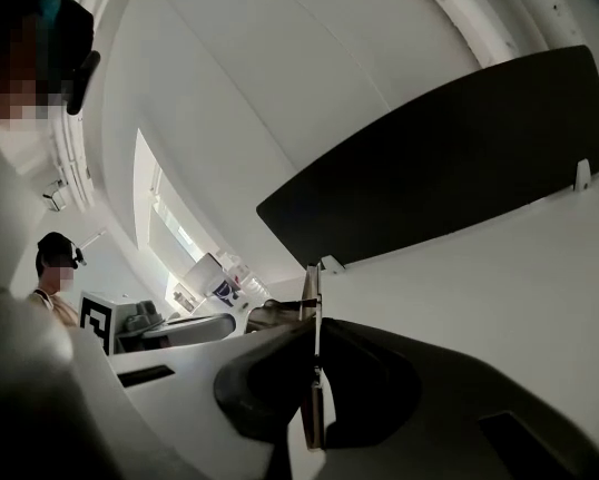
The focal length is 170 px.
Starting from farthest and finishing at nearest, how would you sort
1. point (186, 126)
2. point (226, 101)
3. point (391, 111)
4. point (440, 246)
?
point (186, 126)
point (226, 101)
point (440, 246)
point (391, 111)

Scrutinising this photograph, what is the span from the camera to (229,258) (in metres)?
0.526

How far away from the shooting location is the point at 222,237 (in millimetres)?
735

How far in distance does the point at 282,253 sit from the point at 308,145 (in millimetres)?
375

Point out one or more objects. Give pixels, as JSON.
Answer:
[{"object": "plate", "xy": [315, 317]}]

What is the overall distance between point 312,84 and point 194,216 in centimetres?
73.1

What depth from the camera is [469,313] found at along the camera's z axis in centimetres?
15.2

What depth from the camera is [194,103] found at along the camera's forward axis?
441mm

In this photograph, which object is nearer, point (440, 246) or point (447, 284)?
point (447, 284)

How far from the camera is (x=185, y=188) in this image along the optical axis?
2.199 ft

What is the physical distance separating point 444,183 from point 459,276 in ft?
0.512

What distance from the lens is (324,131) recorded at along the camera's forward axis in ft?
1.174

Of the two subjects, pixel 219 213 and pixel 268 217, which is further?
pixel 219 213

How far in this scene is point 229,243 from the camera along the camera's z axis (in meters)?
0.730

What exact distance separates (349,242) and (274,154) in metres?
0.315

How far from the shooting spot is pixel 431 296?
214mm

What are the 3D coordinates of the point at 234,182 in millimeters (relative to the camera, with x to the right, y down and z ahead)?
(-223, -194, 544)

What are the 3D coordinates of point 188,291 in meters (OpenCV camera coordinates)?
(-0.977, 0.446, 1.339)
